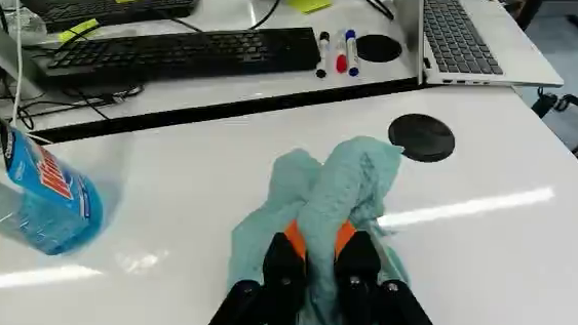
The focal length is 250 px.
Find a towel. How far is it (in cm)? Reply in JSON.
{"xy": [344, 189], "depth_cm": 15.3}
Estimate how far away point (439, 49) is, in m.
0.422
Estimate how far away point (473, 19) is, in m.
0.481
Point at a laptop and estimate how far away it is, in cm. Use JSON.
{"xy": [474, 43], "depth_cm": 43.2}
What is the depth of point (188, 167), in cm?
31.3
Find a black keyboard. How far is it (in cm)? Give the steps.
Position in the image: (118, 61)
Opposite edges: (46, 65), (317, 49)
Apparent size = √((317 - 46)² + (65 - 49)²) = 271 px
True size ≈ 42.6 cm
Depth = focal length × true size / apparent size = 250 × 42.6 / 271 = 39.3 cm
